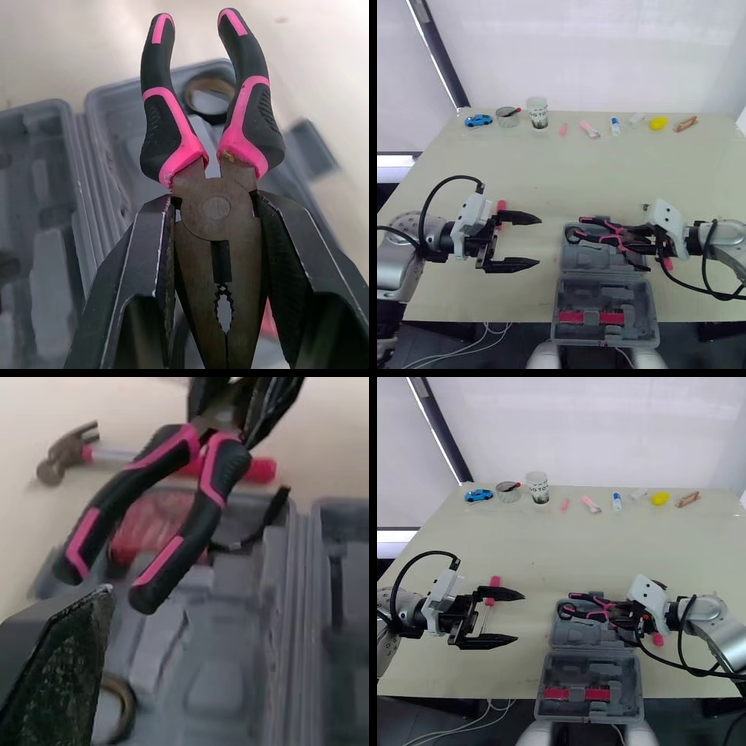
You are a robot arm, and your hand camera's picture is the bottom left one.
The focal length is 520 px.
[INFO] distance from camera to the pink-handled hammer at pixel [69, 450]: 41.6 cm
[INFO] sensor-to-point at [254, 533] distance: 32.1 cm
[INFO] straight-line distance the pink-handled hammer at pixel [69, 450] to the point at [254, 533]: 17.7 cm
